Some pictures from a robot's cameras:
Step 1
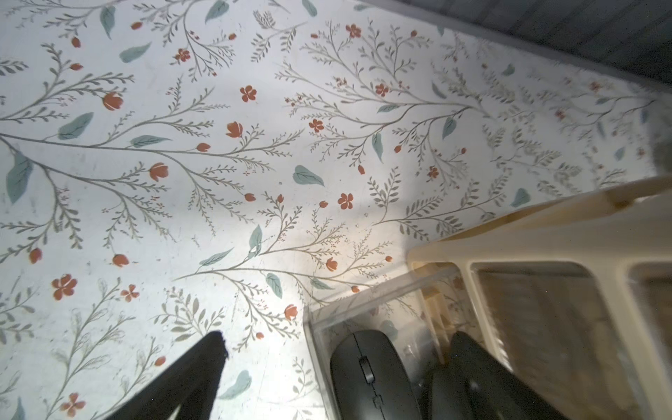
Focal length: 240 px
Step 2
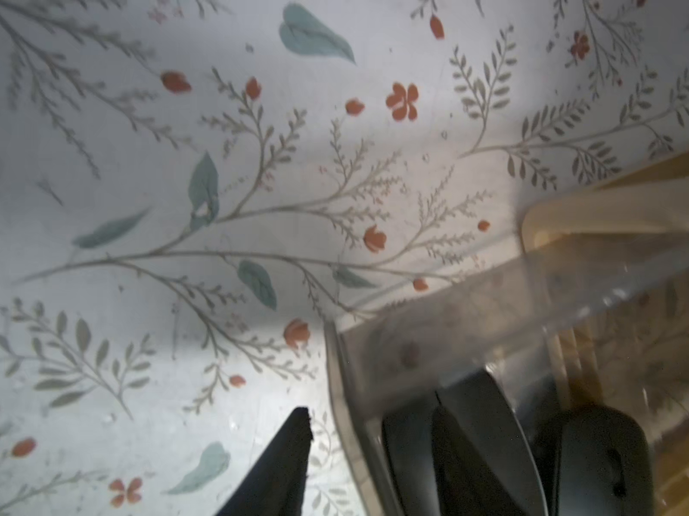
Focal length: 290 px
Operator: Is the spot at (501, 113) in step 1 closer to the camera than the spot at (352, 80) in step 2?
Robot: No.
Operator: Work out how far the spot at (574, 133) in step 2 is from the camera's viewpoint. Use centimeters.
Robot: Approx. 14.7 cm.
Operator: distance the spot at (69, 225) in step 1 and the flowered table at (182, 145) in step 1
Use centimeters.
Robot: Approx. 10.2 cm.
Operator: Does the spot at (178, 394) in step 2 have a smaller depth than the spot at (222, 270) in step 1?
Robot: Yes.
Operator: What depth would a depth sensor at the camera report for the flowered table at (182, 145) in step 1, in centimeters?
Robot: Approx. 21.5 cm.
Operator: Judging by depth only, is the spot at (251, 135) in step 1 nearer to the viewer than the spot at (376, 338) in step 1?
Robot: No.
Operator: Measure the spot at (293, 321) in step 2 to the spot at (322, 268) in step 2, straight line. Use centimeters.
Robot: Approx. 2.5 cm.
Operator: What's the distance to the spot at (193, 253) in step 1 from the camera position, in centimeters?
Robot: Approx. 20.1 cm.
